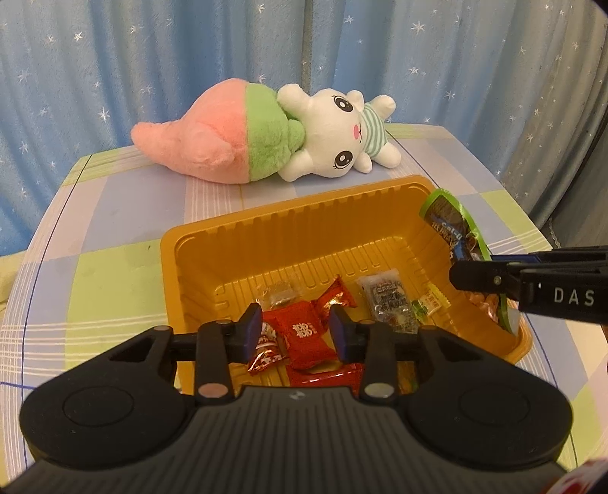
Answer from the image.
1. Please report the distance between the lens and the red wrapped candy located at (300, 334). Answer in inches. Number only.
8.7
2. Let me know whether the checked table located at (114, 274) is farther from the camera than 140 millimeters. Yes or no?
yes
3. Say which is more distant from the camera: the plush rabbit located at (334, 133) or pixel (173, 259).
plush rabbit located at (334, 133)
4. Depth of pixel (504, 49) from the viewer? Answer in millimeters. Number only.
485
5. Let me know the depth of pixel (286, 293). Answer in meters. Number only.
0.256
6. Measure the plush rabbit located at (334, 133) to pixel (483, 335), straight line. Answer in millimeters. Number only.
286
